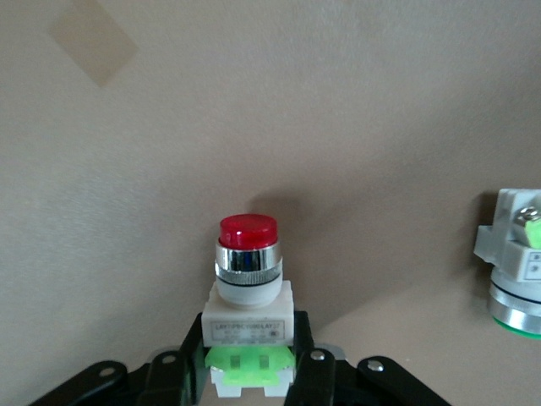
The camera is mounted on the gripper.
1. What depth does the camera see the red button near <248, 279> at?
About 128 millimeters from the camera.
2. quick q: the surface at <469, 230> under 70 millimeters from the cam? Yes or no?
no
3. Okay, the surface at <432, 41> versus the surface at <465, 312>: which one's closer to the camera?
Should be the surface at <432, 41>.
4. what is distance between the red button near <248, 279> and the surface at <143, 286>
Estimated: 63 millimeters.
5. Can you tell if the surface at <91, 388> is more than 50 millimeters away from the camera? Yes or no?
yes
